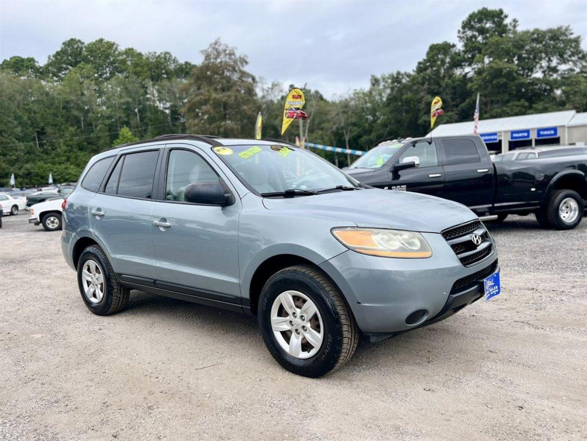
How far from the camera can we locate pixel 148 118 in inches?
3132

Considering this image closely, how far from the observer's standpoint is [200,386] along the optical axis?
3373mm

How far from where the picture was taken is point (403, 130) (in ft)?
215

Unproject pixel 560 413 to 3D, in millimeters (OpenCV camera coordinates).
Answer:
(1575, 1139, 2807)

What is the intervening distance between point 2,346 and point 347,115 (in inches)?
2716

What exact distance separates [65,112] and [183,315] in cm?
7850

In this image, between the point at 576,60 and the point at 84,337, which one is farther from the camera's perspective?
the point at 576,60

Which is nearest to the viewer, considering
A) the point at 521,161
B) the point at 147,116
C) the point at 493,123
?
the point at 521,161

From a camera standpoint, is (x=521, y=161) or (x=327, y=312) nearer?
(x=327, y=312)

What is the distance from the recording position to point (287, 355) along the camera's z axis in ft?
11.4

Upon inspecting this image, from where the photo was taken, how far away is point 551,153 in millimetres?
16281

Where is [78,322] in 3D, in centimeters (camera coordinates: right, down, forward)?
(-230, 109, 507)

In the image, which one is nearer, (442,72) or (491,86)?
(491,86)

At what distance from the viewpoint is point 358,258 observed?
3092mm

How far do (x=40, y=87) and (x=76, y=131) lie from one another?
795 centimetres

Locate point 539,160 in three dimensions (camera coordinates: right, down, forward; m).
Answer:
(4.59, -1.11, 8.87)

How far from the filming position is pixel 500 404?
295 centimetres

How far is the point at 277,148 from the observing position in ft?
15.3

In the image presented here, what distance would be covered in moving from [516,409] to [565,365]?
0.85 meters

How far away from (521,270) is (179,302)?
4471 millimetres

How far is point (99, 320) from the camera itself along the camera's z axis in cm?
512

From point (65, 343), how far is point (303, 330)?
96.9 inches

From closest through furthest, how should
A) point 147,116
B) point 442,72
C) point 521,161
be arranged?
point 521,161 → point 442,72 → point 147,116
